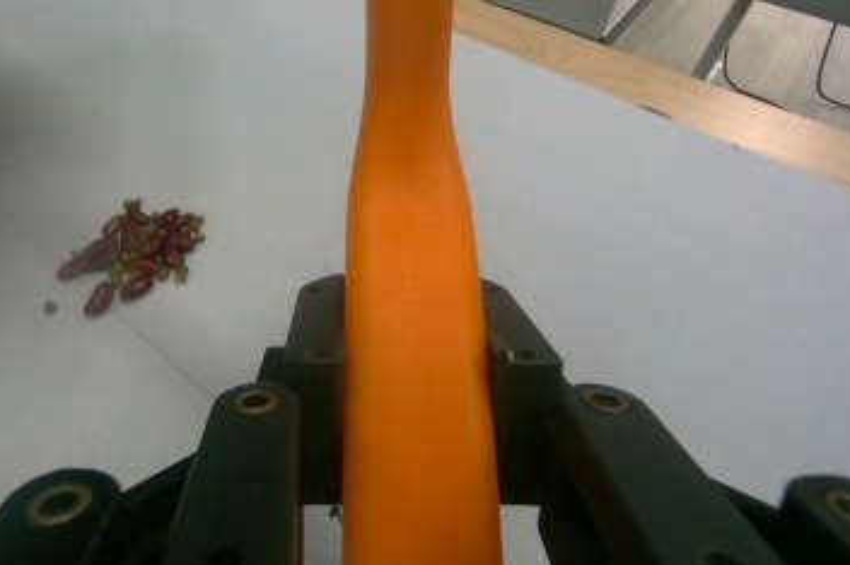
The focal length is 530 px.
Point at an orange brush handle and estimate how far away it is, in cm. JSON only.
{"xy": [421, 476], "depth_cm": 7.3}
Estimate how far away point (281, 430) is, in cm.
6.5
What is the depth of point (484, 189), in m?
0.275
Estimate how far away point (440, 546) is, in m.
0.069
